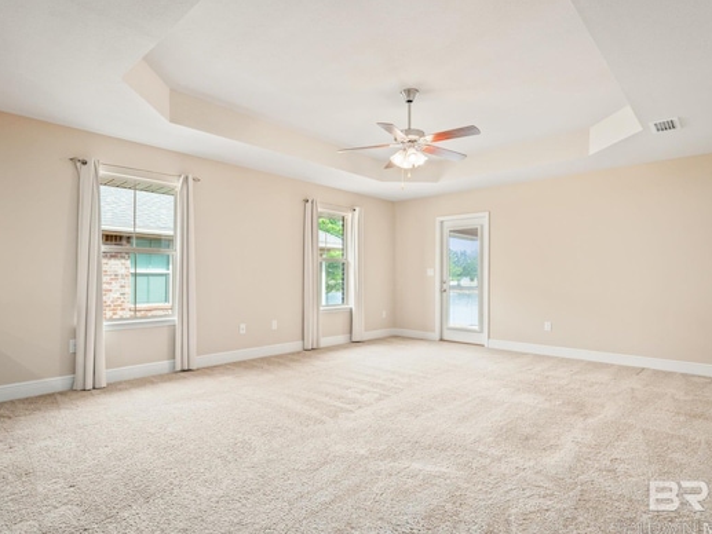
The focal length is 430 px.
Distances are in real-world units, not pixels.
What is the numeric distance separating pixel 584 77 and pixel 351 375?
151 inches

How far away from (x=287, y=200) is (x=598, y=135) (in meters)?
4.18

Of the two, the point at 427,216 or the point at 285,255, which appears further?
the point at 427,216

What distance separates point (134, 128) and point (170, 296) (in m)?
1.99

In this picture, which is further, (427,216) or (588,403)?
(427,216)

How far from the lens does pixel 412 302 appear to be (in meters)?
8.26

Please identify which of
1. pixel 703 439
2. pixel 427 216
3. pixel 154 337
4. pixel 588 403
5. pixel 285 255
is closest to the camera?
pixel 703 439

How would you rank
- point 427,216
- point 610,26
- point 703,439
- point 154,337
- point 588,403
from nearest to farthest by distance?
point 610,26 < point 703,439 < point 588,403 < point 154,337 < point 427,216

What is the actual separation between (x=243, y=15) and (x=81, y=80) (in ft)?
4.85

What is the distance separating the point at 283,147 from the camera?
17.6 feet

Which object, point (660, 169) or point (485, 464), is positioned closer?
point (485, 464)

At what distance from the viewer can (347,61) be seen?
368 cm

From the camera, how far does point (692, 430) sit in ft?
11.0

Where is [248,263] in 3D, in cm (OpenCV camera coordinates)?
(-152, -5, 601)

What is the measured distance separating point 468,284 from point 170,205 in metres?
4.97

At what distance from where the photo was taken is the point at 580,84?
4.12 meters

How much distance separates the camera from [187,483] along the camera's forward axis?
7.84 ft

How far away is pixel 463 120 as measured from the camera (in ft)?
16.9

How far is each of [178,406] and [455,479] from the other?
2.56 meters

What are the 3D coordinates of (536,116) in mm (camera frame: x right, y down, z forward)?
(2051, -1714, 4979)

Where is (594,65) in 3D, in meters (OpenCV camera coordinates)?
(2.02, -1.71, 3.73)

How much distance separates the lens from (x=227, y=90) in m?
4.26

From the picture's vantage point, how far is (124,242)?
4.89 m
